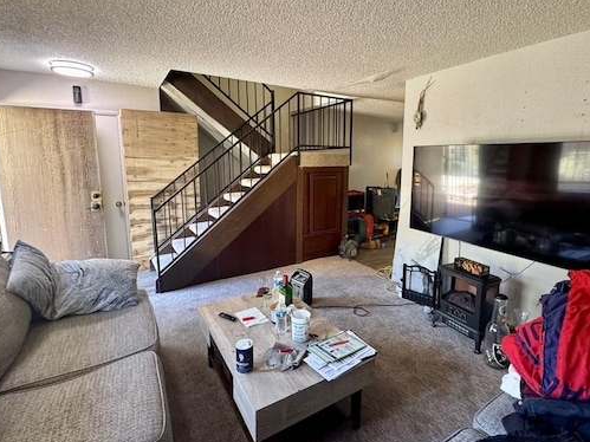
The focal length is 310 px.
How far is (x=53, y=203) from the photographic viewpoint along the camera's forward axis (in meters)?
3.66

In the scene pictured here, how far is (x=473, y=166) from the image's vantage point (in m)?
2.50

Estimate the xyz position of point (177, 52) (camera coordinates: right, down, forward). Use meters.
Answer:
(-1.01, -1.47, 2.62)

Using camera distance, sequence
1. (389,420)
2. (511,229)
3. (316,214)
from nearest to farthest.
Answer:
(389,420) → (511,229) → (316,214)

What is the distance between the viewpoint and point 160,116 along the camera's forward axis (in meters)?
3.95

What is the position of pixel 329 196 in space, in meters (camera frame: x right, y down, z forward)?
(0.51, -0.37, 4.48)

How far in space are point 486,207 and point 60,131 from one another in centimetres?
448

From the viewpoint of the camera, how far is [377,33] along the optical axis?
2113 millimetres

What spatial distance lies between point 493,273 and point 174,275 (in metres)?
3.23

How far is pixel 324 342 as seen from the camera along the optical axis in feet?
5.87

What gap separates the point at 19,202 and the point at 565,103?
5.25 metres

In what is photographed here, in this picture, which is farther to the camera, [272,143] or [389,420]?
[272,143]

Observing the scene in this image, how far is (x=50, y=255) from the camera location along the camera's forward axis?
3.73 metres

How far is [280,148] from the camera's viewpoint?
5.87m

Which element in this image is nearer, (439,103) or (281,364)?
(281,364)

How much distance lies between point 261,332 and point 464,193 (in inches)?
79.4

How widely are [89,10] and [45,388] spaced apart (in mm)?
2103

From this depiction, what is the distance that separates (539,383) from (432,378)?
101 cm

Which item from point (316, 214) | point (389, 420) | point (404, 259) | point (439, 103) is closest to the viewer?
point (389, 420)

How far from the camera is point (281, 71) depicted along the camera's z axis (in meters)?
3.16

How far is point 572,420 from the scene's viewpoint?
1037 millimetres

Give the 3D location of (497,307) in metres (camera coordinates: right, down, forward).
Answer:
(1.55, 0.66, 2.33)

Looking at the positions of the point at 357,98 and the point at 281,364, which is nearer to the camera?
the point at 281,364
